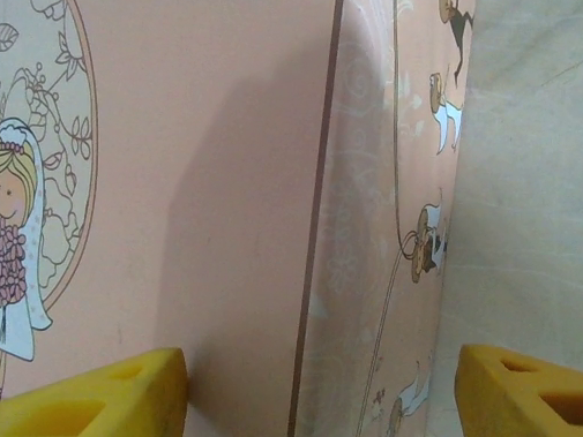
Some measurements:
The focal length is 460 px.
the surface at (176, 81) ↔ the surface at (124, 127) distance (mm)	19
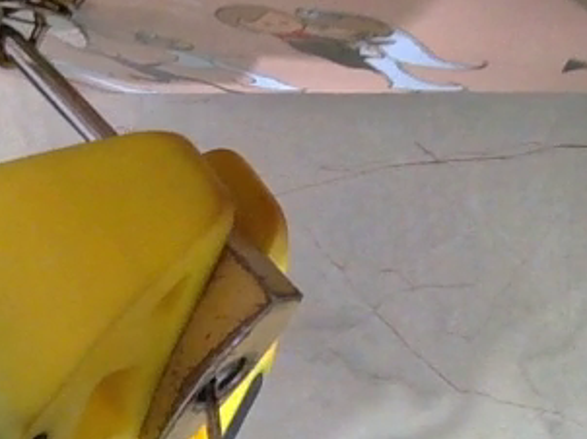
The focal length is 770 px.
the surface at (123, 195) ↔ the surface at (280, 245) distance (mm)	25
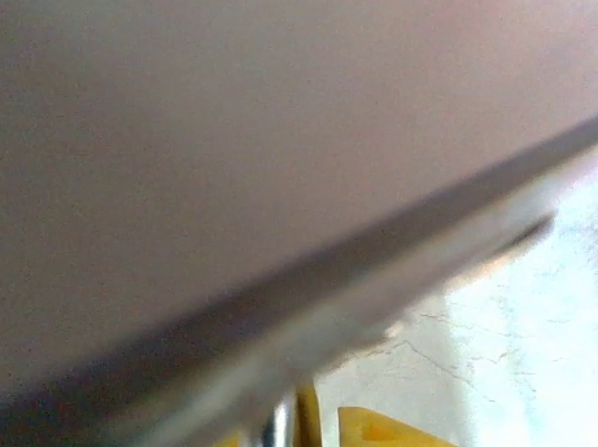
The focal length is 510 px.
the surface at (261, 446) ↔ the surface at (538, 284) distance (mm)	300
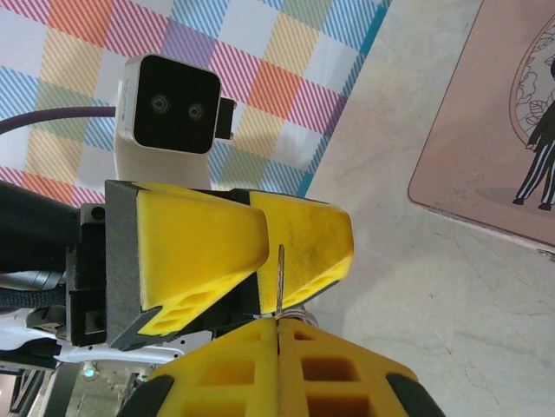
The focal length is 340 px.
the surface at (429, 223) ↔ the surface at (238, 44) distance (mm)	469
